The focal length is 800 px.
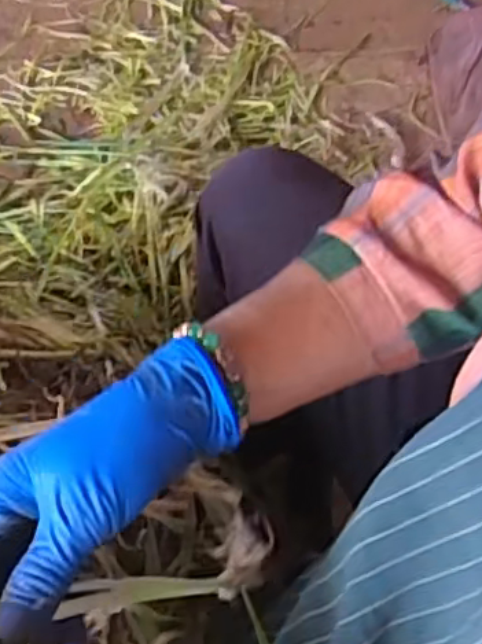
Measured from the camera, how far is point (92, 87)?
1.164m

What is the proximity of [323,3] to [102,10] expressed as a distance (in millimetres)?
357

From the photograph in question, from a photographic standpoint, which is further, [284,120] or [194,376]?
[284,120]

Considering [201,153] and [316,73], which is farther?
[316,73]

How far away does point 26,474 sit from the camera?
1.056 feet

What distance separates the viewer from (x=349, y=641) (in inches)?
13.01

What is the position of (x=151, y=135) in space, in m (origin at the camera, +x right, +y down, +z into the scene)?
(-0.124, -0.259, 1.097)

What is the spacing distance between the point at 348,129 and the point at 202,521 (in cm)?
73.5

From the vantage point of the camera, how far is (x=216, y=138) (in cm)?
109.3

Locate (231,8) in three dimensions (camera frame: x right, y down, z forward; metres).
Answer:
(-0.016, -0.501, 1.270)

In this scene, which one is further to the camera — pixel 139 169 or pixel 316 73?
pixel 316 73

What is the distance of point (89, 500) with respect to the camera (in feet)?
1.031

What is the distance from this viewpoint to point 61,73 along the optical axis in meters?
1.189

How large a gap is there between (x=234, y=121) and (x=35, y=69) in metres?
0.328

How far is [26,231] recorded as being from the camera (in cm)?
98.3

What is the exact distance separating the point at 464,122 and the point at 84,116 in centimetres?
53.7

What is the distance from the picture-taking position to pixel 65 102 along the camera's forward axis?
115.0 centimetres

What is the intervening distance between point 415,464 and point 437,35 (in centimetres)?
104.4

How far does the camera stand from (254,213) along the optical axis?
0.582 metres

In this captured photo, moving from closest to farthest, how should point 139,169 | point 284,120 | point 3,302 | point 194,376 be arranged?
point 194,376
point 3,302
point 139,169
point 284,120

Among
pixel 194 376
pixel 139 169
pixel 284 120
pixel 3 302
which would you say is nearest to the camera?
pixel 194 376

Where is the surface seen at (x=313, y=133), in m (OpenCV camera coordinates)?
(0.100, -0.261, 1.109)

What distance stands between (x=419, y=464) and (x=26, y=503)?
0.158 m
